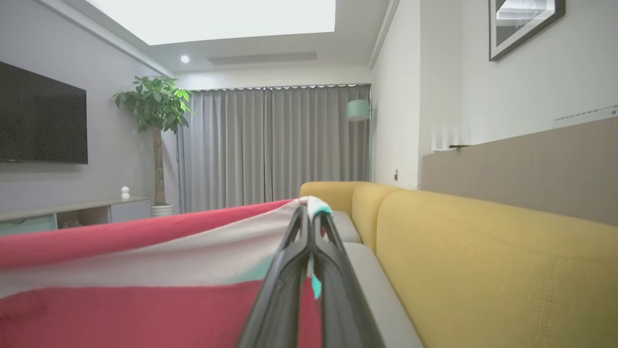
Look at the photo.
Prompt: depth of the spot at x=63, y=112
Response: 200 centimetres.

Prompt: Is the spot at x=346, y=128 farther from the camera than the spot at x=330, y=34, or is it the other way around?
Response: The spot at x=346, y=128.

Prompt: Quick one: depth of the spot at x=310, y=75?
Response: 342 centimetres.

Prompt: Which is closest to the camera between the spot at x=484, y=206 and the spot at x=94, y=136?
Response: The spot at x=484, y=206.

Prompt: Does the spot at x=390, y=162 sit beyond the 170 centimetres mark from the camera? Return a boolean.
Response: True

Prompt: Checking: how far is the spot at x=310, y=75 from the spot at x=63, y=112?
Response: 278 centimetres.

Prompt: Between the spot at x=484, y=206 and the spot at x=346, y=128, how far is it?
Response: 302 centimetres.

